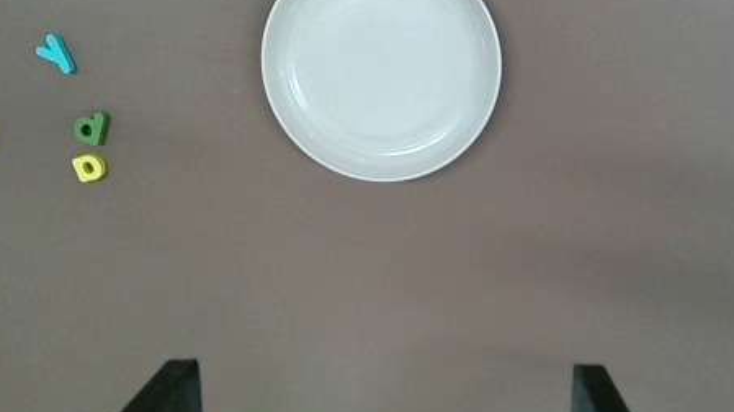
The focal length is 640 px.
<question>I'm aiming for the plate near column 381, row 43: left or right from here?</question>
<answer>left</answer>
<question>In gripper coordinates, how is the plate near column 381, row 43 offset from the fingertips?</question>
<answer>left 30 millimetres, up 104 millimetres, forward 390 millimetres</answer>
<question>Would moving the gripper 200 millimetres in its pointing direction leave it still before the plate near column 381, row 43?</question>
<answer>yep</answer>
